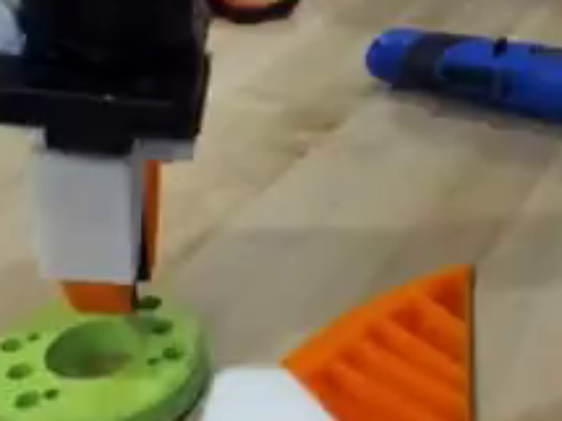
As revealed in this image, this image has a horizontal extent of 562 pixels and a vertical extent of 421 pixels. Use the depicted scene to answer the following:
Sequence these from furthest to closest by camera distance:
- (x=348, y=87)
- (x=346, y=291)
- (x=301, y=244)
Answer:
(x=348, y=87) → (x=301, y=244) → (x=346, y=291)

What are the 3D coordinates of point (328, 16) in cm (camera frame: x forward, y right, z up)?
(75.8, 3.8, 15.0)

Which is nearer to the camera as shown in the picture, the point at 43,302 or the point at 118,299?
the point at 118,299

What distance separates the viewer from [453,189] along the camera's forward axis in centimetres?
53.3

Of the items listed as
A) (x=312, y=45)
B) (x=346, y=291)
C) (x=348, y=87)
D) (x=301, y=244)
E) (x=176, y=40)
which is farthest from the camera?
(x=312, y=45)

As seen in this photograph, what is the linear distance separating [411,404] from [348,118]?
0.469m

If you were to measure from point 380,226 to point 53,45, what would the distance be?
218 millimetres

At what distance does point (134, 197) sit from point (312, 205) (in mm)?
176

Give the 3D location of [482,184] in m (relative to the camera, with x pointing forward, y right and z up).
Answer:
(0.536, 0.115, 0.015)

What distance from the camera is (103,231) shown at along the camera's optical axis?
1.232 ft

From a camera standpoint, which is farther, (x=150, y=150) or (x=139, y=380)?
(x=139, y=380)

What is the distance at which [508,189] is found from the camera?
1.732 ft

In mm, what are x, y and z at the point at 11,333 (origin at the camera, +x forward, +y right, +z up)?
(429, -112, -53)

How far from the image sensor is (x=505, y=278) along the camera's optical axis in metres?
0.461

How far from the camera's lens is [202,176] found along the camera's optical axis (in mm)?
567

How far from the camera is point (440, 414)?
0.153 m

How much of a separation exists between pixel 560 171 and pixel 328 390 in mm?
415

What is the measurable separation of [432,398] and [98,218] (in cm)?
23.5

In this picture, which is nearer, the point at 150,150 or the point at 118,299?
the point at 150,150

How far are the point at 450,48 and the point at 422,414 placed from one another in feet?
1.582

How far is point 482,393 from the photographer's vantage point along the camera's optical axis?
15.56 inches

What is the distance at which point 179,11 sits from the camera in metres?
0.342

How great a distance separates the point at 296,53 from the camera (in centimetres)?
70.4
